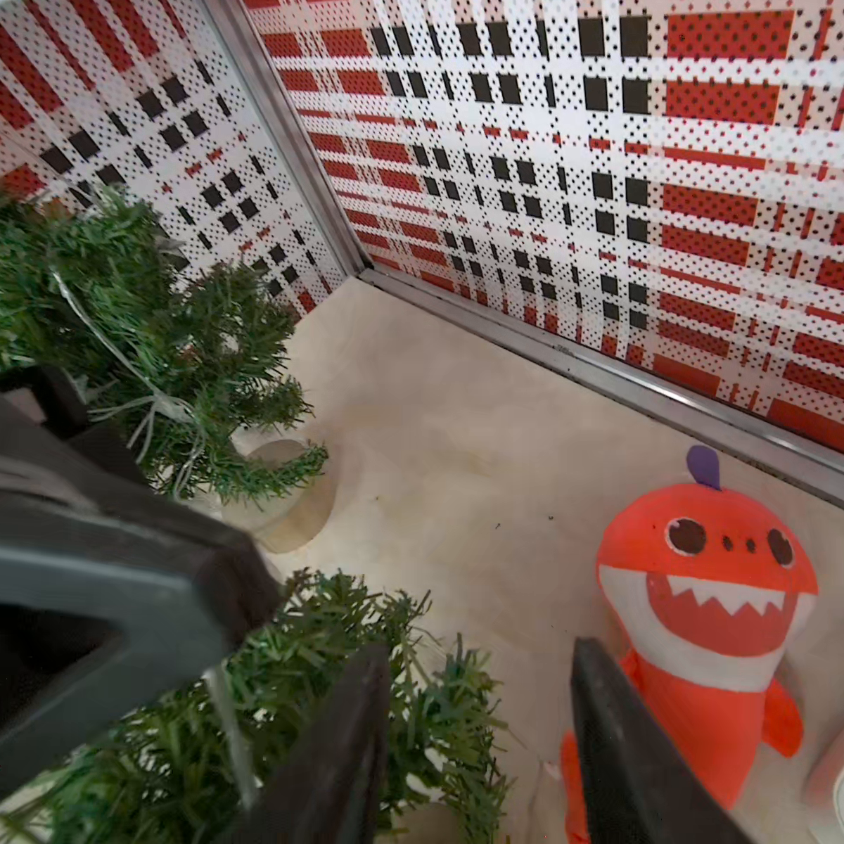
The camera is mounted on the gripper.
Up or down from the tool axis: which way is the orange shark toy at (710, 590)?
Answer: down
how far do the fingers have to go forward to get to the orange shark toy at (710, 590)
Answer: about 14.0 centimetres
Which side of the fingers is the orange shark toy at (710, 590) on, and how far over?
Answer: 13.4 centimetres to the right
